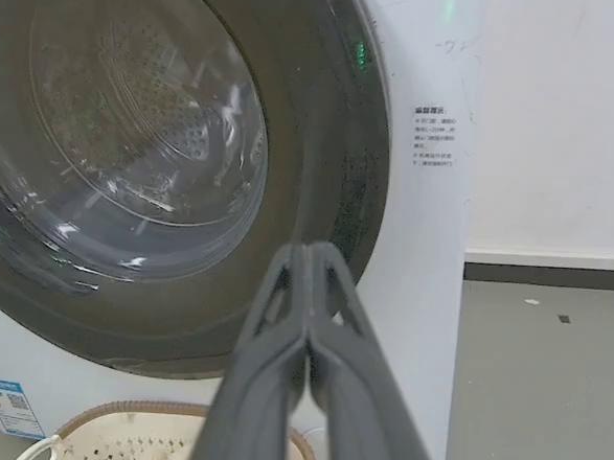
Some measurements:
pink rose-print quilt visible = False.
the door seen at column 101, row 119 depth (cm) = 49.8
